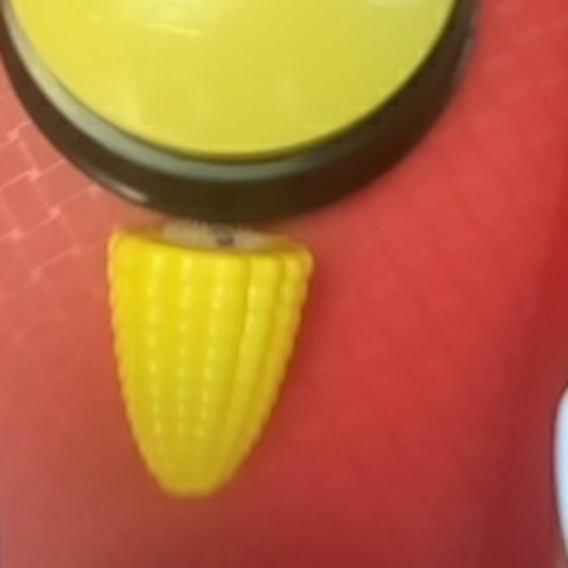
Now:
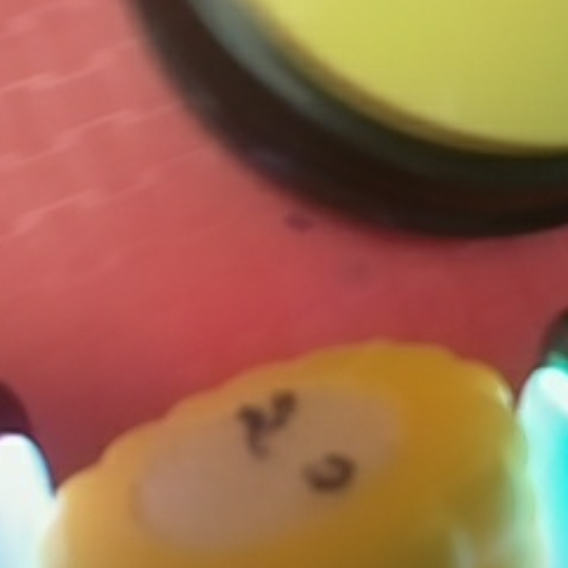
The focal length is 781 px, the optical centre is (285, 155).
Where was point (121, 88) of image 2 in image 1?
[29, 154]
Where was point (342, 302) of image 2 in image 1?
hidden
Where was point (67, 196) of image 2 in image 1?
[2, 236]
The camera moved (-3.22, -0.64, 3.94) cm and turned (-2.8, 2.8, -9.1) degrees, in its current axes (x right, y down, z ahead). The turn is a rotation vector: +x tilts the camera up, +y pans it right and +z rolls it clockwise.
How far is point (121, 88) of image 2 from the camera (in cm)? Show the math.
Match in image 1: (29, 154)
Lens distortion: small
Without the rotation = (29, 154) rotated by (2.8, -2.8, 9.1) degrees = (-8, 71)
Disparity in x = -8 - 121 = -129 px
Pixels from centre = -8 - 285 = -293 px
Depth = (focal length * move right - pixels from centre * move ahead) / disparity = (781 * (-3.22) - (-293) * 3.94) / (-129) = (-2514.82 - (-1154.42)) / (-129) = -1360.4 / (-129) = 10.5 cm
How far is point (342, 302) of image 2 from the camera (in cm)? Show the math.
Match in image 1: hidden, so can't triangulate
Depth by eye ~ 10.4 cm
